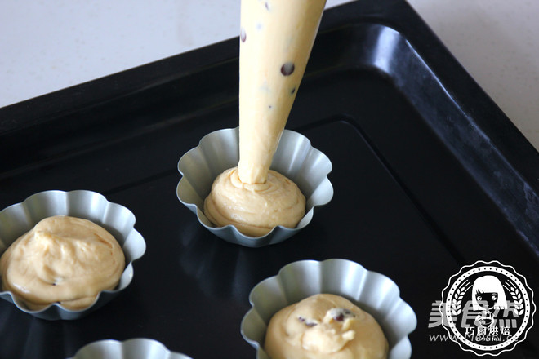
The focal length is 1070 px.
Can u tell how long the swirl of batter near (254,203) is
That's around 4.7 cm.

What depth does the camera see the swirl of batter near (254,203) at?
Depth: 49.8 cm.

